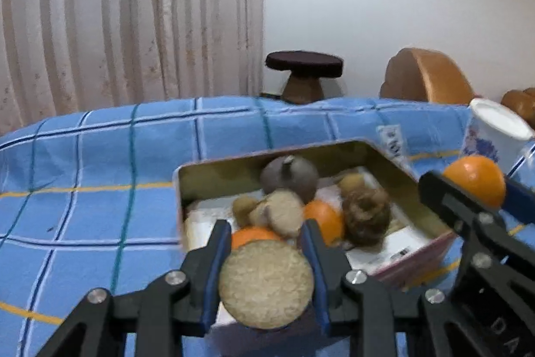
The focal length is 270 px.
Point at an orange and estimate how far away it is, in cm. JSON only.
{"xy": [329, 219], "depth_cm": 19.2}
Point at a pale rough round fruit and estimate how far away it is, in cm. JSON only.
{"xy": [267, 280], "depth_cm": 8.5}
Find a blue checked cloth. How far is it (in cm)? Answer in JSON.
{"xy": [81, 211], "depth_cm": 22.5}
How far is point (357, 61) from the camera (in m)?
2.206
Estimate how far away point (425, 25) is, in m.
1.796
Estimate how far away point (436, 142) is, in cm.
31.5
